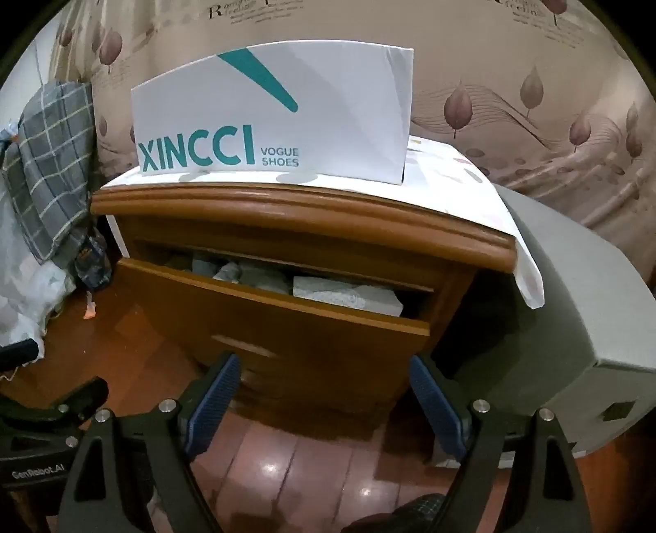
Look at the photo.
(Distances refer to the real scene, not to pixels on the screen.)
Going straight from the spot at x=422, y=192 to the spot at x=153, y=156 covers 280mm.
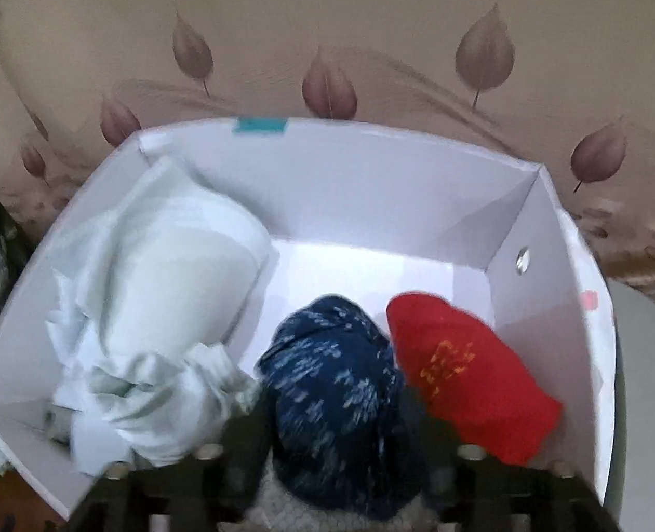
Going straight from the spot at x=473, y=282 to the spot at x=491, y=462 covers 202mm.
